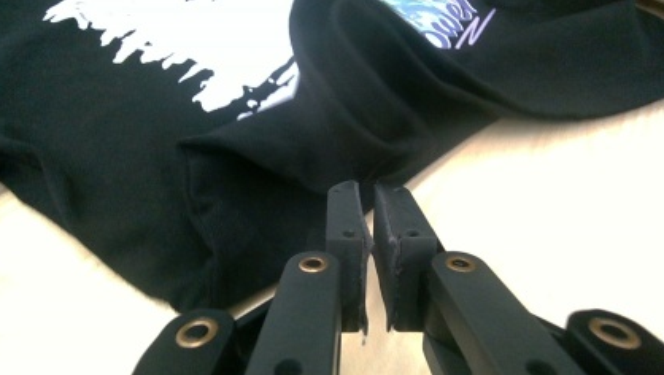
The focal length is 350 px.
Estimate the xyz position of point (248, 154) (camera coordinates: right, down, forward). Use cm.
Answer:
(-3.1, -1.2, 13.0)

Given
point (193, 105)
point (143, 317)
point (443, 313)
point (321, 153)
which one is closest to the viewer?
point (443, 313)

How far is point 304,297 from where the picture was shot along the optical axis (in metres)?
0.062

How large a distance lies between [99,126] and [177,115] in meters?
0.033

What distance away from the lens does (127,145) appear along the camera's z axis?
0.494ft

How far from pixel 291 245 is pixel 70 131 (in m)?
0.117

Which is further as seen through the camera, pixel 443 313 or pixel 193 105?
pixel 193 105

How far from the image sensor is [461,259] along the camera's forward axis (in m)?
0.072

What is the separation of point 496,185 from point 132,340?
0.162 metres

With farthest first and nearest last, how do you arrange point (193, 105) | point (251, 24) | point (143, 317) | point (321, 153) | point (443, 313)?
1. point (251, 24)
2. point (193, 105)
3. point (321, 153)
4. point (143, 317)
5. point (443, 313)

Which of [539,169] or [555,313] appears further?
[539,169]

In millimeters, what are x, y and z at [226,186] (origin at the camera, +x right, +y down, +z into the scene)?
(-38, 0, 126)

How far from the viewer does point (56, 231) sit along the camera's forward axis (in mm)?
130

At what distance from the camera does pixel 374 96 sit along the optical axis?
166 millimetres

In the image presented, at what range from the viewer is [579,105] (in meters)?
0.197

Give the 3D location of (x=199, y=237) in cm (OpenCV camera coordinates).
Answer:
(-4.3, 1.6, 11.2)

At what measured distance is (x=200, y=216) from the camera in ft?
0.375

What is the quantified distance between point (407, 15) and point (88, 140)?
0.202 metres

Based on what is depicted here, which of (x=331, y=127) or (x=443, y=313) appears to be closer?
(x=443, y=313)

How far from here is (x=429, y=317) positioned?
75 mm

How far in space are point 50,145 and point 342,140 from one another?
0.412ft

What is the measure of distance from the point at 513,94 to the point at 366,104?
88 mm

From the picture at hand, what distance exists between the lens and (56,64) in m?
0.173
